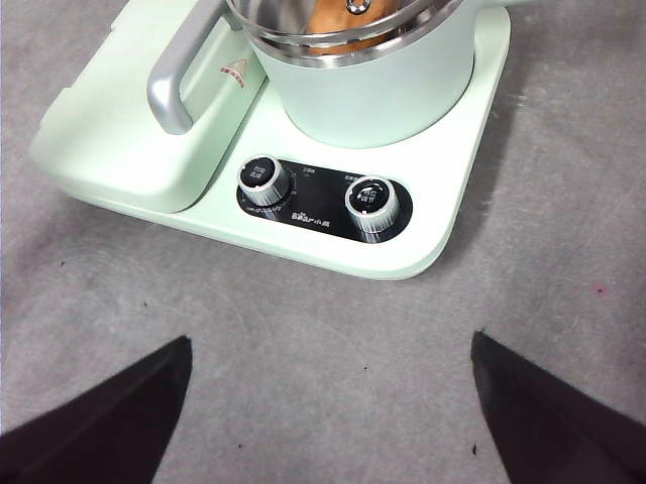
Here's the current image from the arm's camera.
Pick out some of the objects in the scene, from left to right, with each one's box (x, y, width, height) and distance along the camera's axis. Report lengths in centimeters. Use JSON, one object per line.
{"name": "mint green electric cooker", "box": [31, 0, 486, 279], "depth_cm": 34.1}
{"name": "mint green pot", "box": [247, 0, 278, 148], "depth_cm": 29.0}

